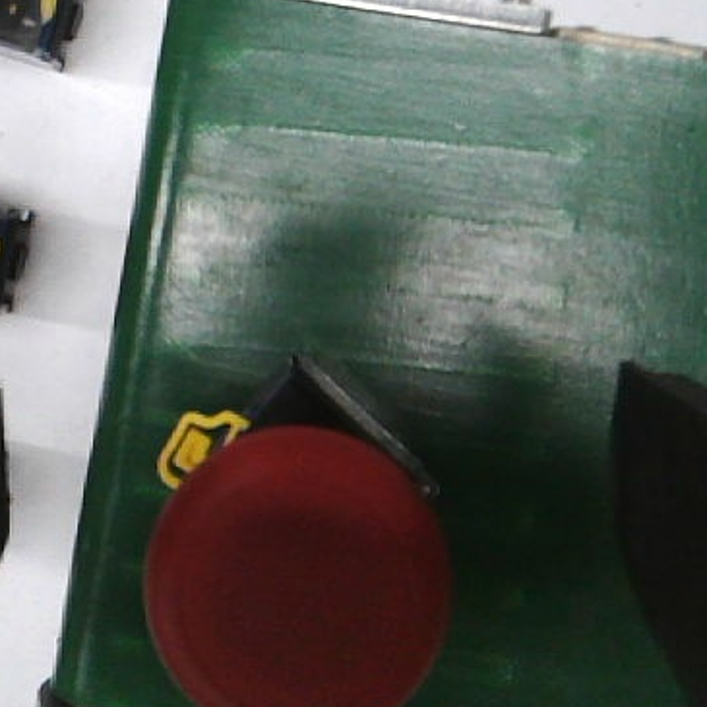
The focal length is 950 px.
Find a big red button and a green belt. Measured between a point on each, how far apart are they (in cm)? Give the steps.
Big red button: at (299, 582), depth ≈ 12.0 cm
Green belt: at (556, 246), depth ≈ 19.0 cm
Gap in the image plane ≈ 6.5 cm
Depth gap = 19.0 − 12.0 = 7.0 cm
Straight-line distance = √(gap in the image plane² + depth gap²) = √(6.5² + 7.0²) = 9.6 cm
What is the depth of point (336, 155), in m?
0.193
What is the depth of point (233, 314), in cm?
19.4
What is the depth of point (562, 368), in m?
0.189
